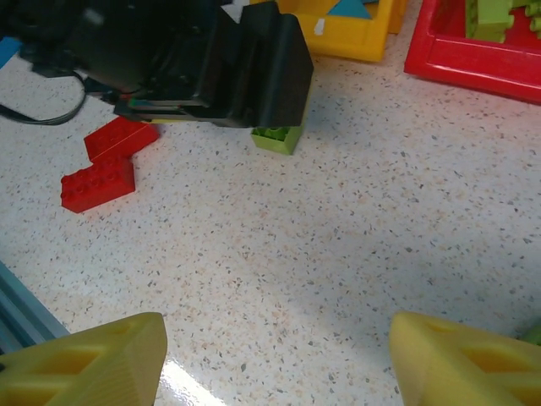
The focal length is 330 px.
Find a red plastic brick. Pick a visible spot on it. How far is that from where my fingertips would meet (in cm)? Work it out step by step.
Where the fingertips would meet: at (276, 329), depth ≈ 9.3 cm
Red plastic brick: at (96, 185), depth ≈ 28.9 cm
Forward = object depth − fingertip depth = 28.9 − 9.3 = 19.6 cm
Right of the fingertips ≈ -15.5 cm
Down from the fingertips ≈ -5.3 cm
Total distance = √(forward² + right² + down²) = √(19.6² + (-15.5)² + (-5.3)²) = 25.5 cm
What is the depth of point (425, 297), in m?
0.210
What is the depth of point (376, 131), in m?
0.264
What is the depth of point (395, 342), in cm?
9.0
